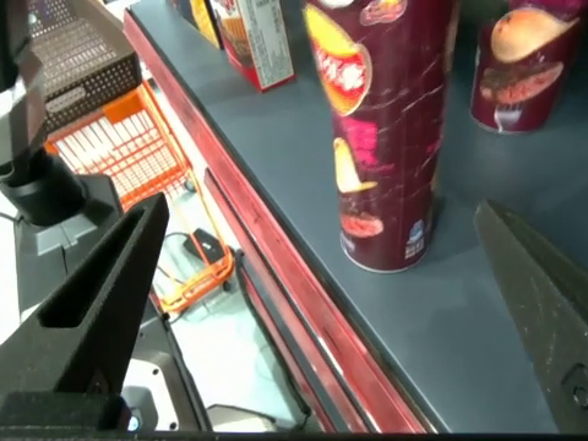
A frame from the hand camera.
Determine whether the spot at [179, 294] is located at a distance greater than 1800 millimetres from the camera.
no
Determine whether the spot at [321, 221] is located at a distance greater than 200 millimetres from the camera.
yes
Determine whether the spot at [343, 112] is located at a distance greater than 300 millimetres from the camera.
no
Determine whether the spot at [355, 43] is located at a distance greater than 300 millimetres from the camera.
no
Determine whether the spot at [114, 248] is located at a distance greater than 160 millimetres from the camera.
no
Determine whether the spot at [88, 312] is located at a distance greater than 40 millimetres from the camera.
yes
